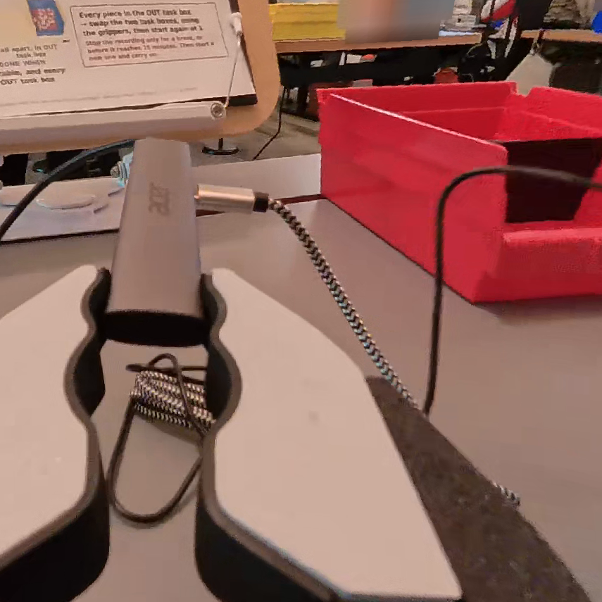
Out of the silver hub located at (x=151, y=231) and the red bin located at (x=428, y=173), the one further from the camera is the red bin.
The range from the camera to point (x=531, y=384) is 0.341 meters.
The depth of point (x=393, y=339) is 0.369 meters.
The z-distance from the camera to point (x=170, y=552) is 0.200 meters.
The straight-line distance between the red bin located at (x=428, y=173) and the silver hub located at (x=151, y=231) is 0.331 meters.
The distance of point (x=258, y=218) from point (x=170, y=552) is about 0.389 meters.
